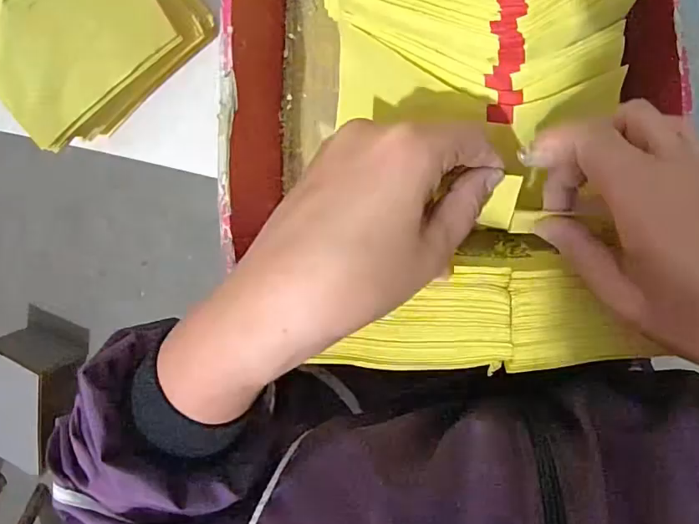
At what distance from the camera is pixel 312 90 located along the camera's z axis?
385 millimetres

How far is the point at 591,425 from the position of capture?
225 millimetres

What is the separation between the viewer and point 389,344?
0.868 ft

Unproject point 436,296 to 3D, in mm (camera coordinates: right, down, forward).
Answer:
(44, 18, 259)

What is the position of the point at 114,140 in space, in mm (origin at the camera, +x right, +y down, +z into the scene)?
(-210, -107, 412)

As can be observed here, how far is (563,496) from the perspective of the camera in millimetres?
184

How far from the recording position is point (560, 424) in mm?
231

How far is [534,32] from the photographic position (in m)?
0.24

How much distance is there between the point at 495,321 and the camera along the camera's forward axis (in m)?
0.26

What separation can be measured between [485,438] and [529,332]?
0.06 metres

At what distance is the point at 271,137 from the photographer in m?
0.36

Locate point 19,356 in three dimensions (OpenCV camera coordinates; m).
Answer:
(-0.711, 0.182, 0.911)

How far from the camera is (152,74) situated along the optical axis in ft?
1.23

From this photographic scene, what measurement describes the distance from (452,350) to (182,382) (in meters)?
0.14
